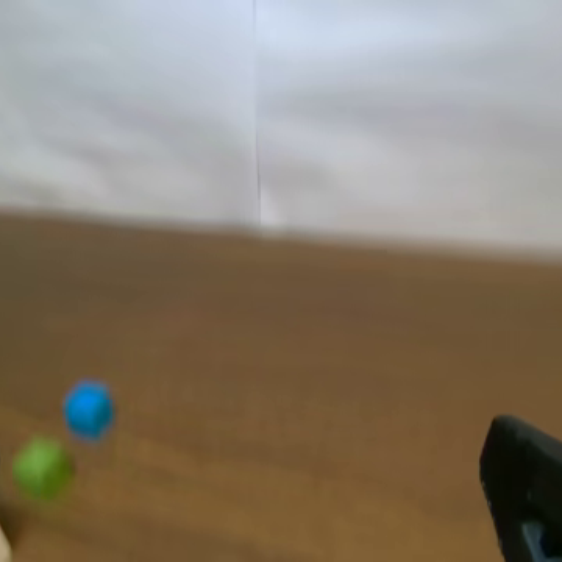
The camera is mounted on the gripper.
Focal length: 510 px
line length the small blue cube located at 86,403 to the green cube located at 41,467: 6.3 cm
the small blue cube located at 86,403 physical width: 3.6 cm
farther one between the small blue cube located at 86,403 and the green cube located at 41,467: the small blue cube
